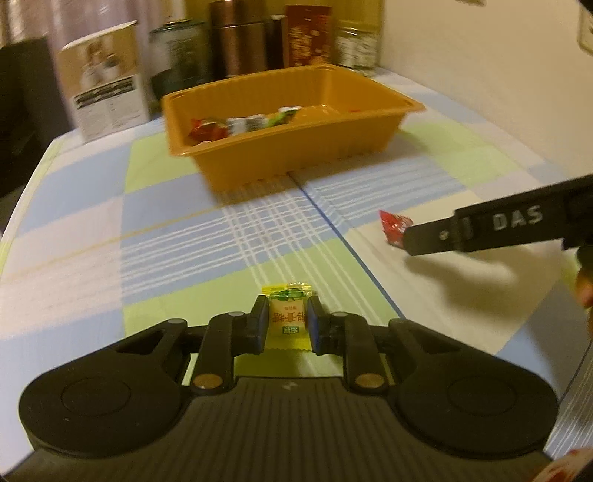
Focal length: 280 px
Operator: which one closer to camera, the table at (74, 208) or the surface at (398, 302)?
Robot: the surface at (398, 302)
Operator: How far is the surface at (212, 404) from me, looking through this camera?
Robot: 51 mm
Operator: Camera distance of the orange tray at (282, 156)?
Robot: 251 mm
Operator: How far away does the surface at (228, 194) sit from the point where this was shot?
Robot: 257 mm
